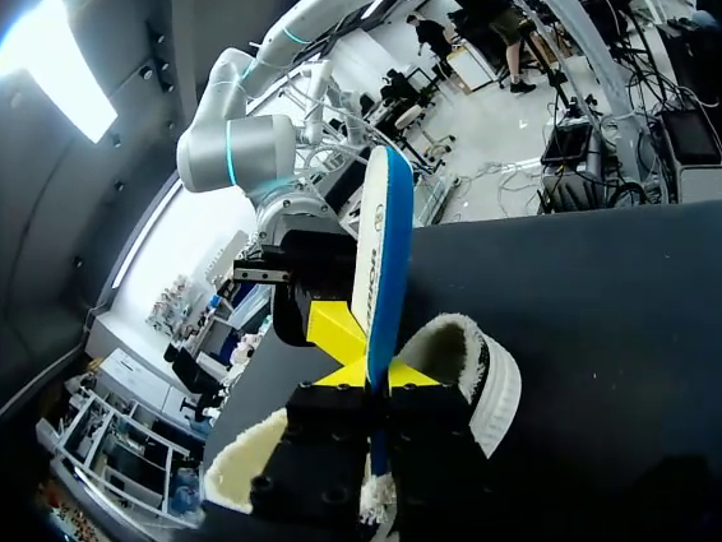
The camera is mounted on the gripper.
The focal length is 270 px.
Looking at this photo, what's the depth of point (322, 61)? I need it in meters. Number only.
1.073
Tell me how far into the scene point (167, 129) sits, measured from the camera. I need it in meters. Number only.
3.073
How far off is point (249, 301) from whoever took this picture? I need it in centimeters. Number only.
151.0
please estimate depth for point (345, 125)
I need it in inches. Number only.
71.0
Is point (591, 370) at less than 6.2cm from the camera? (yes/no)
No
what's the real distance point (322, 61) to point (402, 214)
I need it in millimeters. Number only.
1460
